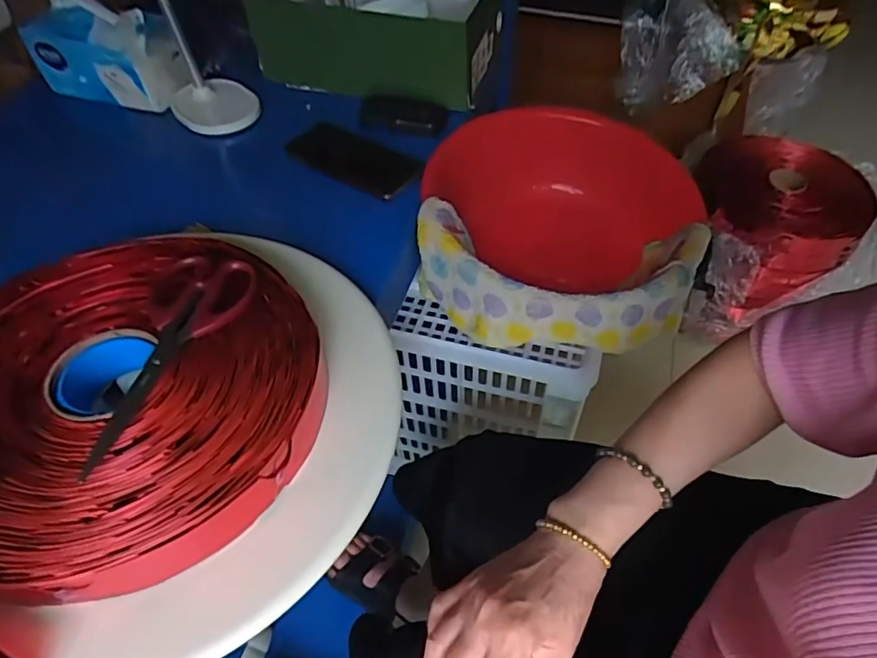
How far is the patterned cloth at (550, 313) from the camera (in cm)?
60.1
